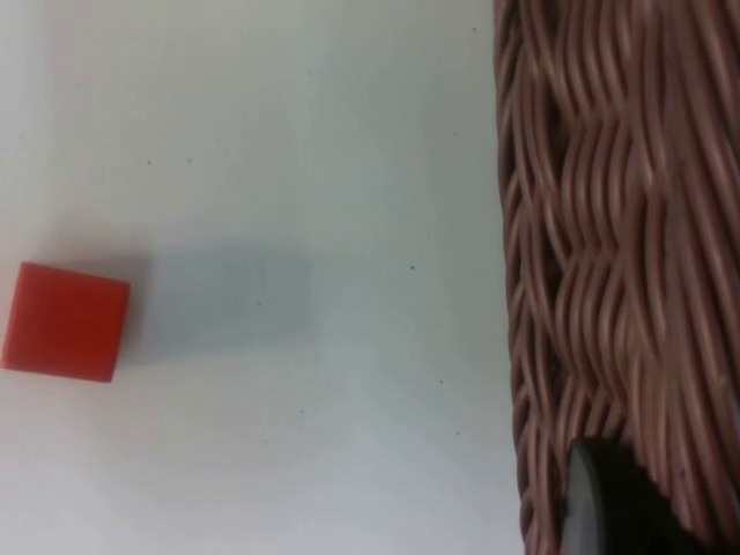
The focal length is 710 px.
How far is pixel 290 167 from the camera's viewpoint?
0.264m

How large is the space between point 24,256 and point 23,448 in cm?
5.9

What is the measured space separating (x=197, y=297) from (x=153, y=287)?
0.049ft

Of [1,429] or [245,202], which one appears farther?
[245,202]

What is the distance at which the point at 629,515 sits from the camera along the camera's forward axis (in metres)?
0.090

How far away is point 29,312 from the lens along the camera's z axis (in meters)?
0.198

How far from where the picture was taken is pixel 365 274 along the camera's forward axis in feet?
0.907

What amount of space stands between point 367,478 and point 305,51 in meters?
0.164

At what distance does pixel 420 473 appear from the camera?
0.935ft

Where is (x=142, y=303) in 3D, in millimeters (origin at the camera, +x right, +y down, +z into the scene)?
(-78, 4, 238)

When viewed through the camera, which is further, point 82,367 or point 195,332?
point 195,332

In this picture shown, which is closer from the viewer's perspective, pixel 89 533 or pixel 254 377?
pixel 89 533

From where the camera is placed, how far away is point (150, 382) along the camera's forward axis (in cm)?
23.9

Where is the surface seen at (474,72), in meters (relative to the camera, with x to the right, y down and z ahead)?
(0.043, -0.093, 0.303)

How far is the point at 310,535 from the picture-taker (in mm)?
263

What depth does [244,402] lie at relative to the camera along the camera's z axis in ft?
0.830

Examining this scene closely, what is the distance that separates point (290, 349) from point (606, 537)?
0.608 ft

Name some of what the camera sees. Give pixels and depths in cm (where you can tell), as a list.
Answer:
- basket wall [612,231]
- red block [65,320]: 20.2 cm
